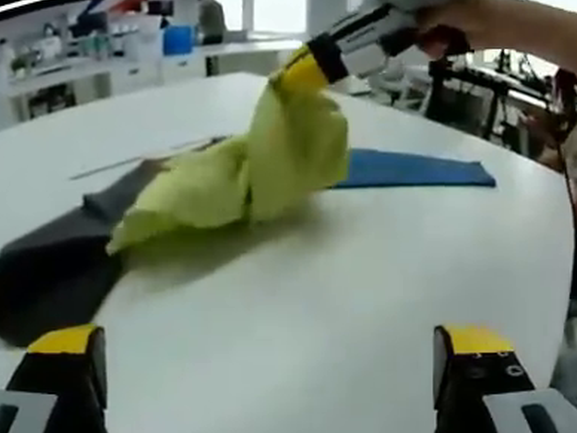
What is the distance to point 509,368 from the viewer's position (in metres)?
0.072

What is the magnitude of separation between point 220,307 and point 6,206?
377 millimetres

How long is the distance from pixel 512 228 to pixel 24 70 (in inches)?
217.86

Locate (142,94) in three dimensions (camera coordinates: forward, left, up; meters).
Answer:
(0.891, 0.473, 0.393)

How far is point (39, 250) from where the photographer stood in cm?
20.1

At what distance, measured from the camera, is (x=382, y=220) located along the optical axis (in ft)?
1.088

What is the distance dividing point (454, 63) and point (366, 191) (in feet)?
2.227

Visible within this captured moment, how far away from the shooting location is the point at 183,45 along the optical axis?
2204mm

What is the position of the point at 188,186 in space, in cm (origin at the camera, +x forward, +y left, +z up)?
(26.8, 8.8, 2.6)

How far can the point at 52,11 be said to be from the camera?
11.733 ft

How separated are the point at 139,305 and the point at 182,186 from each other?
0.110m

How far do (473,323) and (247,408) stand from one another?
7.11 inches

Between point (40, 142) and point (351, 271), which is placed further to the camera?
point (40, 142)

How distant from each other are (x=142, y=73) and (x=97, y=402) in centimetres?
241.3

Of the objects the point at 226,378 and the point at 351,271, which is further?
the point at 351,271

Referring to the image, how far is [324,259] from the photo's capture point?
27.8 cm

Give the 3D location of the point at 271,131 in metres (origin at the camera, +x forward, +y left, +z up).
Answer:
(0.265, 0.014, 0.073)

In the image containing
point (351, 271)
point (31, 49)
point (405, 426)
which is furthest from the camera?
point (31, 49)

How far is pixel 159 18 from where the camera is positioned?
1999mm

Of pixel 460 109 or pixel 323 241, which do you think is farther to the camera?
pixel 460 109

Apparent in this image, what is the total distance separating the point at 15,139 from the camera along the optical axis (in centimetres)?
58.1

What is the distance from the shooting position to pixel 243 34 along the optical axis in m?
3.883

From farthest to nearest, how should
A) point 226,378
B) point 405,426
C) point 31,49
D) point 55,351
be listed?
point 31,49 > point 226,378 > point 405,426 > point 55,351
